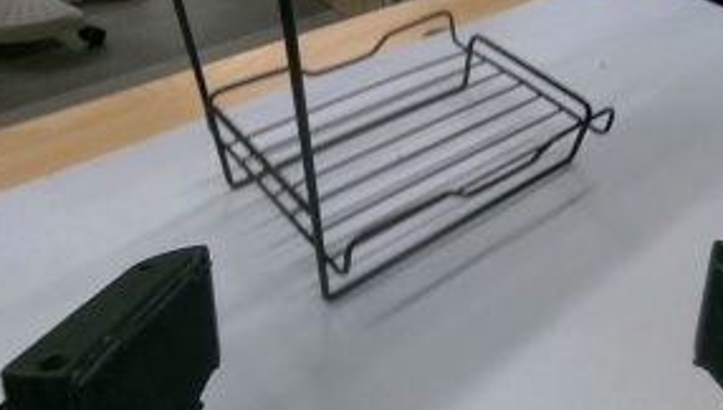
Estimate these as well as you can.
What's the depth of the spot at pixel x=691, y=327 in this frame, in centimeters? -> I'd say 26.8 centimetres.
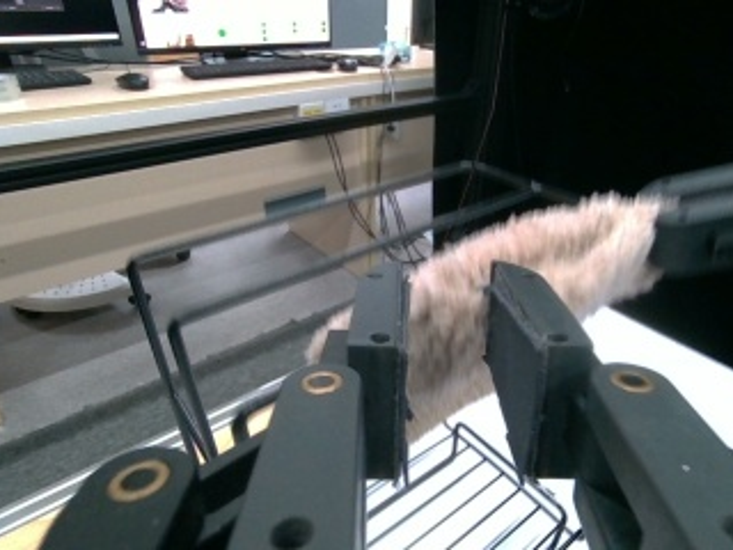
What's the depth of the spot at pixel x=184, y=145 in this frame, in centimeters? -> I'd say 94.6 centimetres.
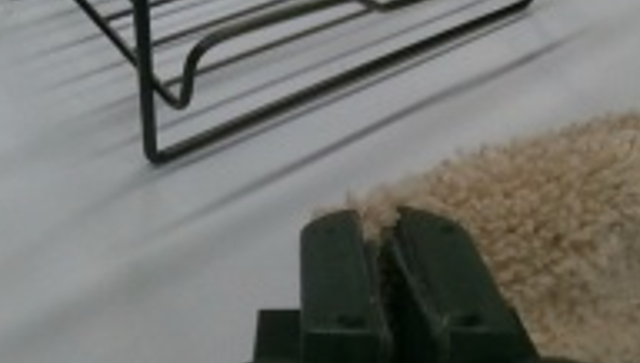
What's the depth of the spot at pixel x=105, y=244 in this frame, in centimeters? -> I'd say 21.4 centimetres.
